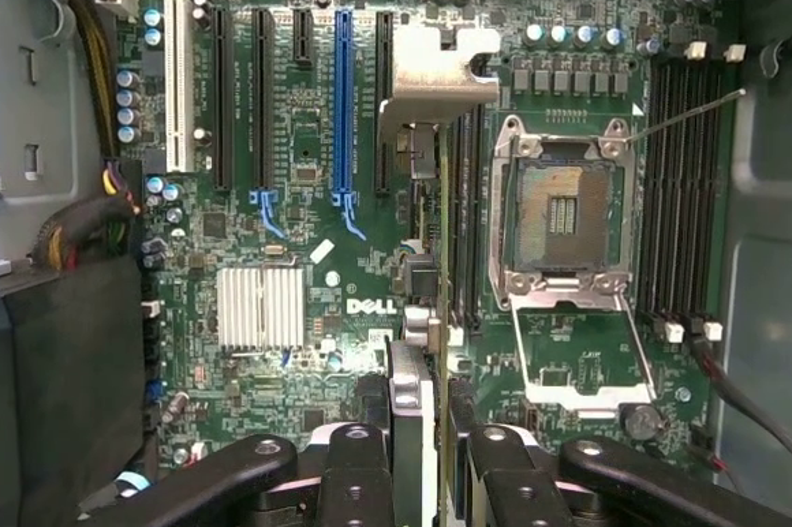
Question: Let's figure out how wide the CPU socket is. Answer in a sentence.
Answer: The true width of the CPU socket is 76 mm.

